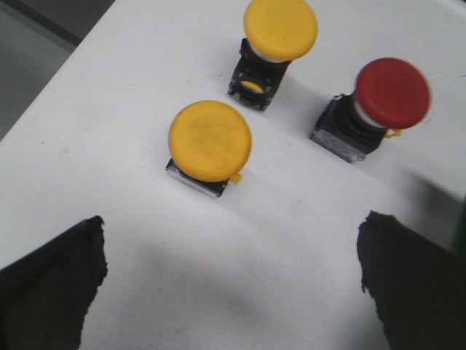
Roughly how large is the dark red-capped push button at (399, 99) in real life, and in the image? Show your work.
Actual size ≈ 3.8 cm
Endpoints: (366, 65), (420, 120)
Apparent size = √((420 − 366)² + (120 − 65)²) = 77 px
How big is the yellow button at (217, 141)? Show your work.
Actual size ≈ 3.7 cm
Endpoints: (169, 141), (251, 141)
Apparent size = 251 − 169 = 82 px
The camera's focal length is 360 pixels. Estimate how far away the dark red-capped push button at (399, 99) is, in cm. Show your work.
Depth = focal length × actual size ÷ apparent size = 360 × 3.8 ÷ 77 = 17.8 cm
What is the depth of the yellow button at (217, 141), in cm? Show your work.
Depth = focal length × actual size ÷ apparent size = 360 × 3.7 ÷ 82 = 16.2 cm
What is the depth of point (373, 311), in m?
0.224
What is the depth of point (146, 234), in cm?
21.7
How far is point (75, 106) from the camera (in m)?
0.230
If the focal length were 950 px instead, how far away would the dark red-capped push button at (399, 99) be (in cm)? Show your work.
Depth = focal length × actual size ÷ apparent size = 950 × 3.8 ÷ 77 = 46.9 cm
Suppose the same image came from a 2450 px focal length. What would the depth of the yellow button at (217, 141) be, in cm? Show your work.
Depth = focal length × actual size ÷ apparent size = 2450 × 3.7 ÷ 82 = 110.5 cm
